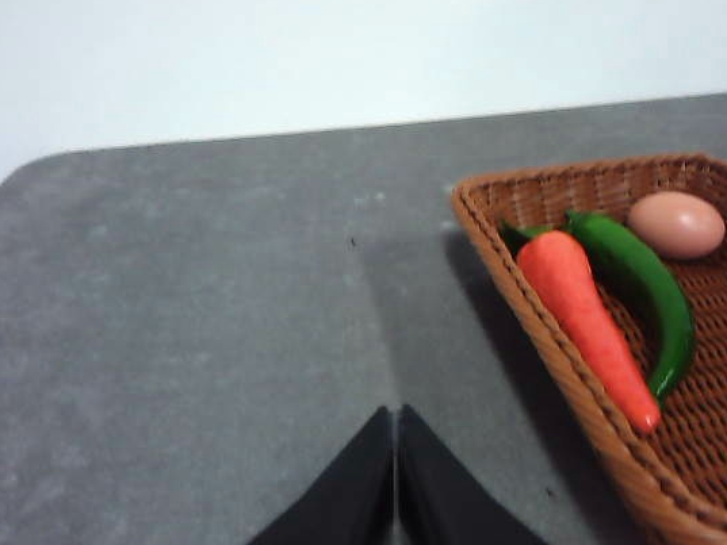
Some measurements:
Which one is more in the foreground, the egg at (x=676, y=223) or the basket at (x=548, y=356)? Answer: The basket
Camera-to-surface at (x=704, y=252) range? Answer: Approx. 383 mm
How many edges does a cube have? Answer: A cube has 12 edges.
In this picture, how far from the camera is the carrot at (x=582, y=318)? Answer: Approx. 310 mm
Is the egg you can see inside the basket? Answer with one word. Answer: Yes
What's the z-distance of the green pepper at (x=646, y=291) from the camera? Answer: Approx. 337 mm
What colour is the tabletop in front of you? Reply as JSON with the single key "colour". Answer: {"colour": "grey"}
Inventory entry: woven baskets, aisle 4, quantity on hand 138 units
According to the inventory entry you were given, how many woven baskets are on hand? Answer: There are 138 units of woven baskets on hand.
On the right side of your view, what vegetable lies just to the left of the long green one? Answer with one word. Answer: Carrot
